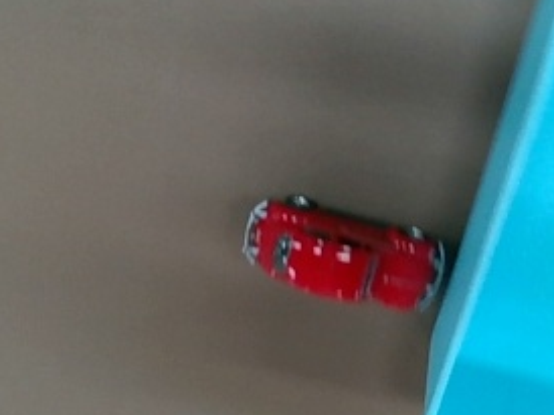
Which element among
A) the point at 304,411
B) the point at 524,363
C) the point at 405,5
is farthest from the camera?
the point at 304,411

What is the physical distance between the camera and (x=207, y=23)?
43.3 cm

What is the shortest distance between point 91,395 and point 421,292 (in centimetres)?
23.7

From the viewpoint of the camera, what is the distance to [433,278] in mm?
445

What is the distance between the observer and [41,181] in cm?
48.2

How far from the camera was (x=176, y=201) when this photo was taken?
47.4 cm

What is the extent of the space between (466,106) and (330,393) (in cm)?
20.5

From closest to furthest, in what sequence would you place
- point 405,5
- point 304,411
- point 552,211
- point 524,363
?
point 405,5 → point 552,211 → point 524,363 → point 304,411

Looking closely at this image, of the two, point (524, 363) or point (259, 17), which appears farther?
point (524, 363)

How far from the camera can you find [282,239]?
440mm

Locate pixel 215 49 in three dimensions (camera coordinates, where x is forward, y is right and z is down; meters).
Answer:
(0.438, -0.034, -0.088)

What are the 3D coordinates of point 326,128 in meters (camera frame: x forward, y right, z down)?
(0.445, 0.029, -0.045)

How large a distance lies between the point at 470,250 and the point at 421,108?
85mm

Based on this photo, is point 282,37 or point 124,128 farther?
point 124,128

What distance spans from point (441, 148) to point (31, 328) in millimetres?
288

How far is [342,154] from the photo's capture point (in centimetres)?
44.9

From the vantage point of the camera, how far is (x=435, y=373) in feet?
1.30

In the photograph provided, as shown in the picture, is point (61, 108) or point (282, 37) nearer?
point (282, 37)

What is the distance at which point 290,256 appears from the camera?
43.8cm

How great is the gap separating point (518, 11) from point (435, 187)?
10.8 cm

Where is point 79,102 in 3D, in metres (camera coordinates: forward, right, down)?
(0.460, -0.114, -0.061)

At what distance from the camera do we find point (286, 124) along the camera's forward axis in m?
0.45

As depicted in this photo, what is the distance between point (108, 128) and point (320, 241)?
0.14 metres
